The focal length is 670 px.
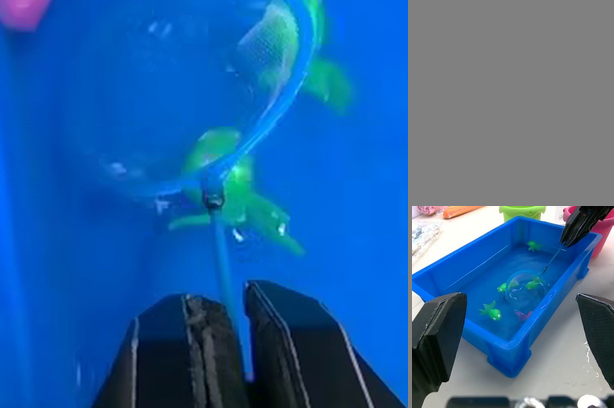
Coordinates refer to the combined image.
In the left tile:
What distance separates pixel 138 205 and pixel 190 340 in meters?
0.094

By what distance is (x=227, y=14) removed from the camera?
18.3 centimetres

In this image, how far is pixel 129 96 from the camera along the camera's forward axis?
0.180 m

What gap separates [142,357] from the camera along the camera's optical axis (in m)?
0.070

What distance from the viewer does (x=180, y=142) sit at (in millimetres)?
175

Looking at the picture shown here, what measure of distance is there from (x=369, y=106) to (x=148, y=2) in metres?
0.069

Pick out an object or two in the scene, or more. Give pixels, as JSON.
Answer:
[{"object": "small blue-rimmed mesh net", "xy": [192, 103]}]

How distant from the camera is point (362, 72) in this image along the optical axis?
0.197 meters

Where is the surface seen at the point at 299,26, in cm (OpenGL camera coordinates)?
(2.3, 4.3, -16.8)

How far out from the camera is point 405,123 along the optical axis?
7.52 inches

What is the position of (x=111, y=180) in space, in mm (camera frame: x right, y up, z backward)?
(-23, 6, -165)

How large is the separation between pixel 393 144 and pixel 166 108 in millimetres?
64

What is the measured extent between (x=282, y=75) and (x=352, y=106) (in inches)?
1.19

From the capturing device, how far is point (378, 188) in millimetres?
181

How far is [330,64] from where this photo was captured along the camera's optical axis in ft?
0.645
